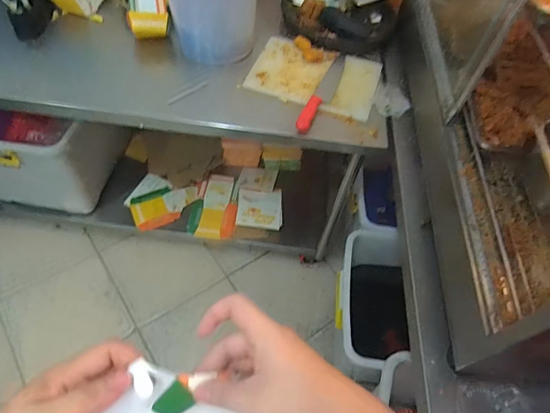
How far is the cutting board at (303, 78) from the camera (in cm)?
109.2
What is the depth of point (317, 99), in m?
1.033
